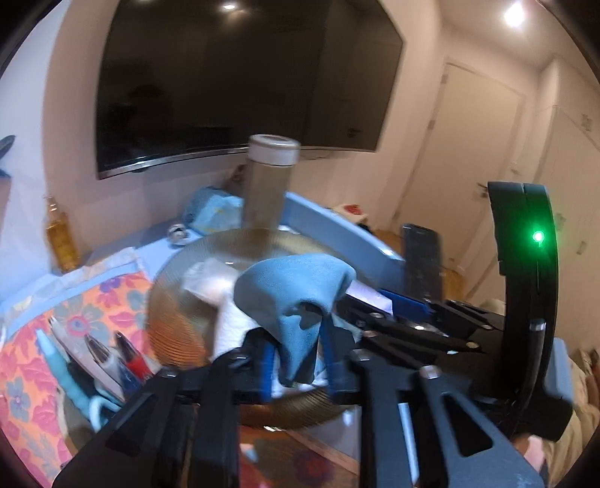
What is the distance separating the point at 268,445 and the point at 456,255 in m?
2.682

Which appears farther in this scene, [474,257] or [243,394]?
[474,257]

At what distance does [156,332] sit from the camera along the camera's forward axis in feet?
0.576

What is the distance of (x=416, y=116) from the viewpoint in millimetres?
1420

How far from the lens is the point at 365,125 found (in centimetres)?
70.9

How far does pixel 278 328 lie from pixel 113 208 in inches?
15.95

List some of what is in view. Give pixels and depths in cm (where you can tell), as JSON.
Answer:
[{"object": "flowered mat", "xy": [33, 360]}, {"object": "blue cloth", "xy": [296, 285], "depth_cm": 9.6}, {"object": "ribbed glass bowl", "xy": [176, 322]}]

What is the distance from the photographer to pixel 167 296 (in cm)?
21.9

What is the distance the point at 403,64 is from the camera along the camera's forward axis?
34.36 inches

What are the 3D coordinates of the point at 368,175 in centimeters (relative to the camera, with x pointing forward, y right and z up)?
(124.8, 41.2, 43.6)

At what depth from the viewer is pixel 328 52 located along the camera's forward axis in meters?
0.379

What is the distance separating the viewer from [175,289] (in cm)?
23.2

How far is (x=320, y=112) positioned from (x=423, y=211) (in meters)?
2.198

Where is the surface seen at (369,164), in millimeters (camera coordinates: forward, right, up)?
(1175, 397, 476)

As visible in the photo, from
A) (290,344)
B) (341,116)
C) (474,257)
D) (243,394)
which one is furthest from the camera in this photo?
(474,257)

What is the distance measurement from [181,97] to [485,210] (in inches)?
101.41

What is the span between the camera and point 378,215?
1.932 m

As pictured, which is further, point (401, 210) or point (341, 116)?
point (401, 210)
